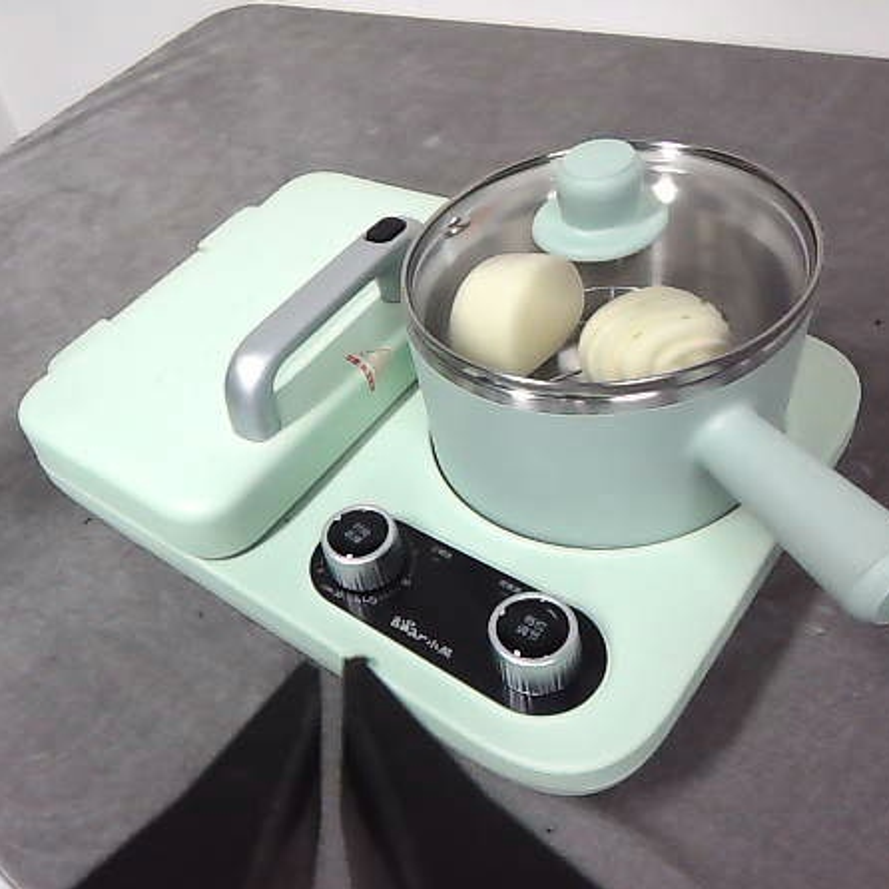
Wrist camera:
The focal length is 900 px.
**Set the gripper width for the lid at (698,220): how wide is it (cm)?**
10 centimeters.

